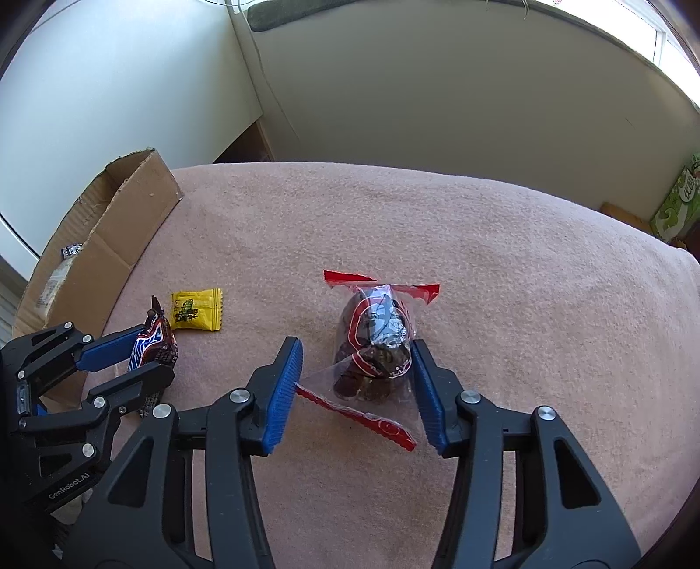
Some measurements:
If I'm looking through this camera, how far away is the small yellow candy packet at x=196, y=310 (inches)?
5.8 in
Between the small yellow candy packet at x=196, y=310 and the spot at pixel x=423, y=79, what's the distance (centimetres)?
55.7 cm
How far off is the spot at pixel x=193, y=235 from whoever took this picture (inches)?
7.7 in
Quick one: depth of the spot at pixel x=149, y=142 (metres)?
0.344 m
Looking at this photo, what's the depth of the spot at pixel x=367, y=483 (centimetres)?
9.6 cm
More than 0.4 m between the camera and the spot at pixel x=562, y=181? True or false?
true
